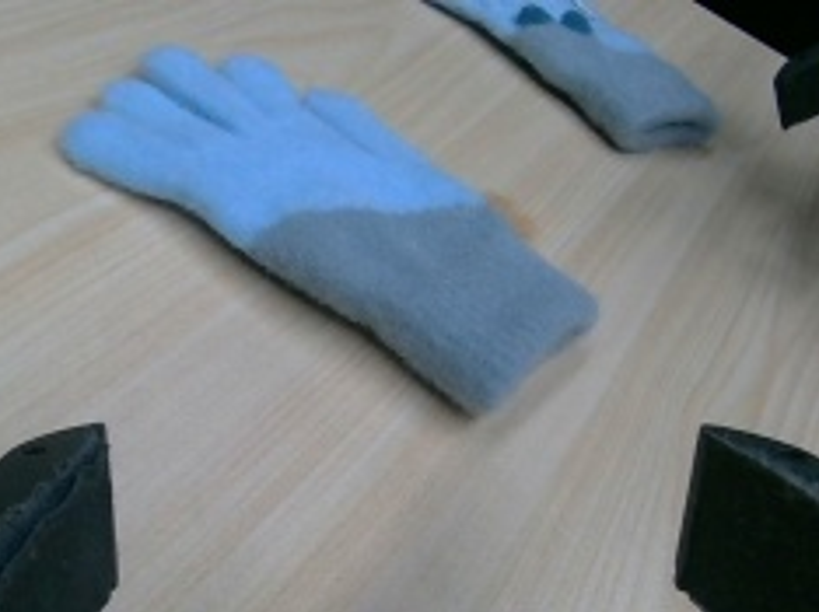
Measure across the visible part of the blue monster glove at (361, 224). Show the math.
Actual size ~ 12.9 cm
Opposite edges: (129, 79), (557, 346)
Apparent size = sqrt((557 - 129)**2 + (346 - 79)**2) = 504 px
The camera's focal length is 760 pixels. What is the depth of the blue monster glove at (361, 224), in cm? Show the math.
Depth = focal length * actual size / apparent size = 760 * 12.9 / 504 = 19.5 cm
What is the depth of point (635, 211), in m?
0.249
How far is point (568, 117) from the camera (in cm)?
27.4
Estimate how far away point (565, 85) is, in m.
0.276
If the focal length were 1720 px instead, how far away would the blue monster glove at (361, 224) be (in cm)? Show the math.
Depth = focal length * actual size / apparent size = 1720 * 12.9 / 504 = 44.0 cm
